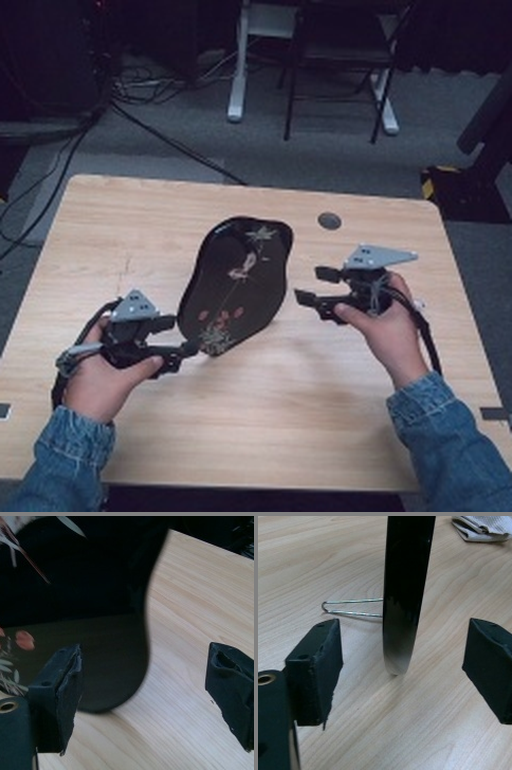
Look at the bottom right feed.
**the depth at the surface at (262, 553)? Measure in inches.**
approx. 9.9 inches

**distance from the surface at (351, 527) to the surface at (350, 612)? Measure in inches.**
approx. 6.3 inches

**How much distance separates the camera from the surface at (351, 527)? Measure in inches.**
approx. 12.5 inches

**How far off is the surface at (304, 584) from whoever took this picture? Measure in inches.**
approx. 9.4 inches

**please estimate depth for the surface at (275, 584)
Measure in inches.**
approx. 9.0 inches

**Q: distance between the surface at (499, 574) and the surface at (452, 717)? Measure in inches.**
approx. 9.2 inches

**Tell me if the surface at (350, 612) is beyond 7 inches from the camera. Return a boolean.**
true

